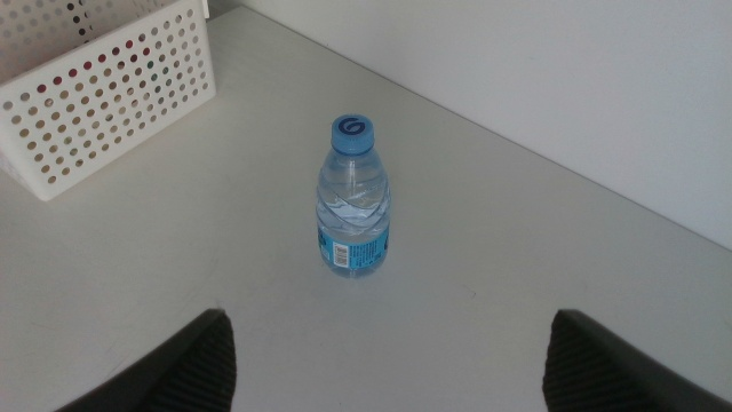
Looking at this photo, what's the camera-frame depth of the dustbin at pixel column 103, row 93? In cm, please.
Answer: Somewhere near 50.9cm.
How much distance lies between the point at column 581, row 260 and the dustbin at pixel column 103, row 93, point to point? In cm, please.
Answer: I get 49.4cm.
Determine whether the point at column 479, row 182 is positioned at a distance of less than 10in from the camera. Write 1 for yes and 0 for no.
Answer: 0
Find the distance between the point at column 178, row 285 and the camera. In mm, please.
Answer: Around 473mm.
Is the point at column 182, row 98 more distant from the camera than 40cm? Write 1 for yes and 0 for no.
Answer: 1
